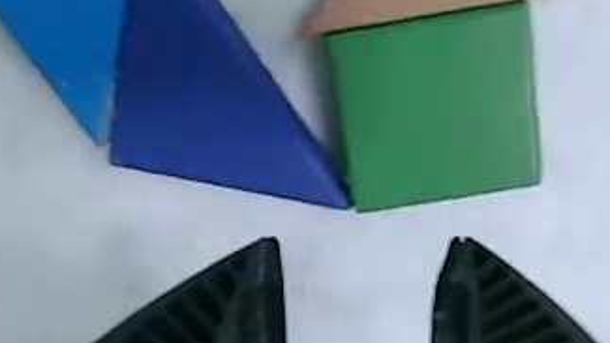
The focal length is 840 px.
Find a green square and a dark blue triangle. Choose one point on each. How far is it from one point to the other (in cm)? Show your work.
Green square: pixel (438, 89), depth ≈ 14.8 cm
Dark blue triangle: pixel (203, 113), depth ≈ 15.2 cm
Difference in the image plane ≈ 4.2 cm
Depth difference = 15.2 - 14.8 = 0.4 cm
Total distance = sqrt(difference in the image plane^2 + depth difference^2) = sqrt(4.2^2 + 0.4^2) = 4.2 cm
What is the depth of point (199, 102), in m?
0.151
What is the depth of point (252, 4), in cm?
15.2
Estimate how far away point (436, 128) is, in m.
0.151
